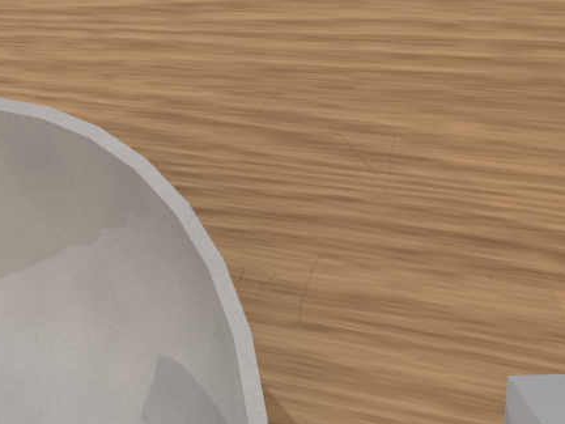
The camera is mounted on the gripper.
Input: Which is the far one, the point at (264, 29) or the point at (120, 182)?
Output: the point at (264, 29)
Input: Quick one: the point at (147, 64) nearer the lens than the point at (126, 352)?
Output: no
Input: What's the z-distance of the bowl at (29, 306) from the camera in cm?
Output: 16.8cm
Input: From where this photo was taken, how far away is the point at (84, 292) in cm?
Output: 16.2cm
